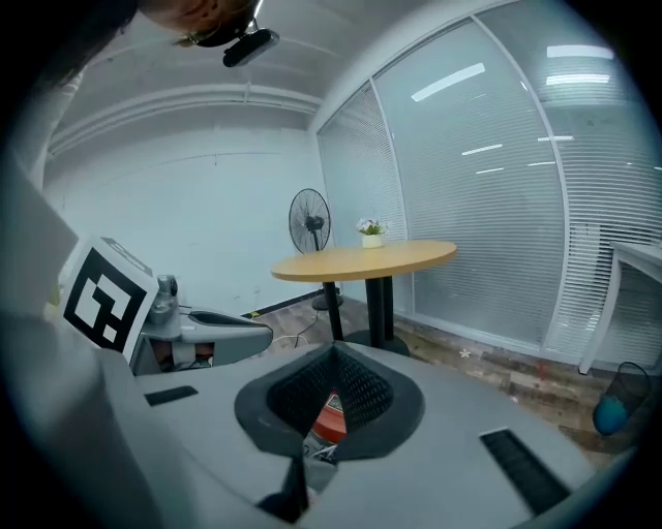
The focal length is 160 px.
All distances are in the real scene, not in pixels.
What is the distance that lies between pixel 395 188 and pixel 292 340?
1609 mm

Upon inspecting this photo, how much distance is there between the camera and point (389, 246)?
834 mm

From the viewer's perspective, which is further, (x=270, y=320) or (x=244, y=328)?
(x=270, y=320)

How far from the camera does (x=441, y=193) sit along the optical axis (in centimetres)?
88.5

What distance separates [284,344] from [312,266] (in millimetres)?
1045

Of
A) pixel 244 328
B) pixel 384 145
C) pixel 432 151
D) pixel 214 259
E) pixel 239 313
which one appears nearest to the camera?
pixel 244 328

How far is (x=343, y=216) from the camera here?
5.797 ft

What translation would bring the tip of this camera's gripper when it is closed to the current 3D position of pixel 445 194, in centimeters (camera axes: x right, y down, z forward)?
(75.4, -52.4, 75.8)

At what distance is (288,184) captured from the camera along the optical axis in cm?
184.2

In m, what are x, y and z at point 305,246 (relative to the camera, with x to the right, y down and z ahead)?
(-0.343, -0.221, 1.849)

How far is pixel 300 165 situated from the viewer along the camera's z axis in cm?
187.6

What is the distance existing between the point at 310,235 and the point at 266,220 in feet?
1.93

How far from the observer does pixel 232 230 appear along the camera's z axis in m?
1.61

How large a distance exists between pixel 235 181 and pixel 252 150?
47.1 cm

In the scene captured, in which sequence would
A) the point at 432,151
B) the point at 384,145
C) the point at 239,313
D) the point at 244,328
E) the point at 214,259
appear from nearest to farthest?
the point at 244,328 < the point at 432,151 < the point at 384,145 < the point at 214,259 < the point at 239,313

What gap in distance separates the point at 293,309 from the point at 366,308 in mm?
953

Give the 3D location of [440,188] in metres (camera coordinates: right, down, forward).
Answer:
(0.722, -0.520, 0.879)

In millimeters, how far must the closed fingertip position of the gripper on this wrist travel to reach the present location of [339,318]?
1040

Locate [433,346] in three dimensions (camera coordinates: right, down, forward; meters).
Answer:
(0.759, 0.625, 0.986)

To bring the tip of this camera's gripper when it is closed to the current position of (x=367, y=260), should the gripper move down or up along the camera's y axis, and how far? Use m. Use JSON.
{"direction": "up", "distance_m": 0.066}

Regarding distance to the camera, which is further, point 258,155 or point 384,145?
point 258,155

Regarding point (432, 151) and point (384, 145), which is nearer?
point (432, 151)

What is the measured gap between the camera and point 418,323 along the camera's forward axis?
1.30m

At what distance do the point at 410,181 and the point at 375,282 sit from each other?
906 millimetres

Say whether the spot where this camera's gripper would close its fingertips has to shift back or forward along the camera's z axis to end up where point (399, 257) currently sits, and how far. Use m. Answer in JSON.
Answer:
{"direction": "forward", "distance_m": 0.392}

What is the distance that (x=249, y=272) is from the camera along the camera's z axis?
1787 mm

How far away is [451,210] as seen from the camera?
863 mm
